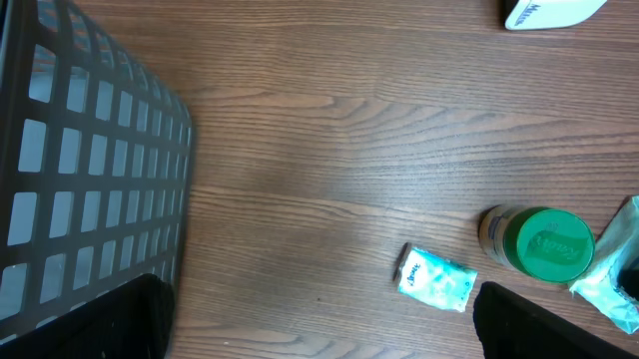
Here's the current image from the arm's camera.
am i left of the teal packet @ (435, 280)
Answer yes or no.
yes
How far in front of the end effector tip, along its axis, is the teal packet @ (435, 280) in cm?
approx. 19.1 centimetres
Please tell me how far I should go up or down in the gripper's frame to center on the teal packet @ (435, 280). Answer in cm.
17.4 centimetres down
